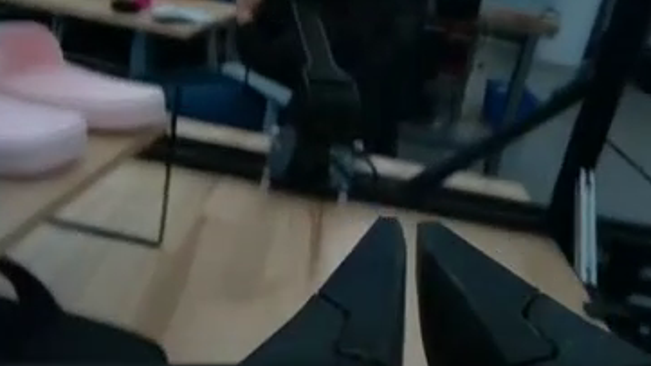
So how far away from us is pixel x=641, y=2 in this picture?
70.6 cm or so.

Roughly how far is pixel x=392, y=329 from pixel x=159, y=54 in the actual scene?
About 217.7 cm apart.

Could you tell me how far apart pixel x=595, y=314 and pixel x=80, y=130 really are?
I'd say 56.3 cm.

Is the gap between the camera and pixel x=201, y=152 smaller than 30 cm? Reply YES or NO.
NO

